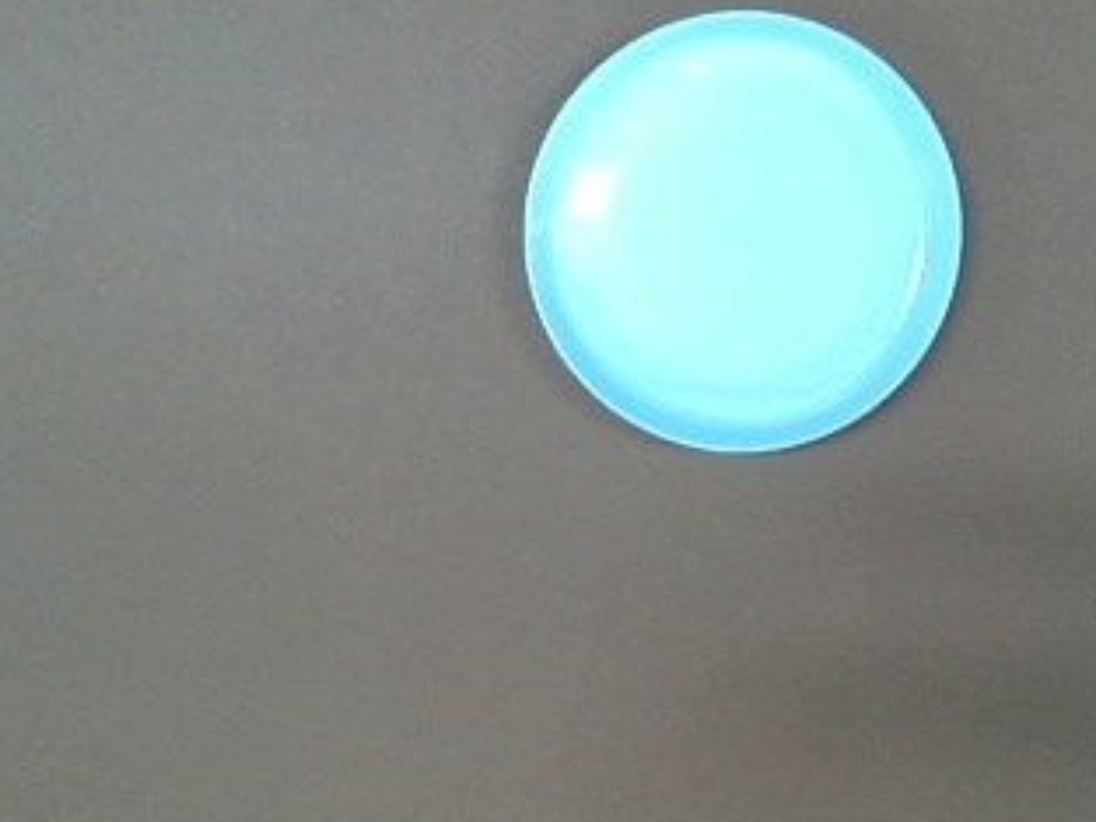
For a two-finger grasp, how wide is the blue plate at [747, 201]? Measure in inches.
Approximately 7.3 in.

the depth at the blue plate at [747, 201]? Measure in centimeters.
The depth is 58.7 cm.

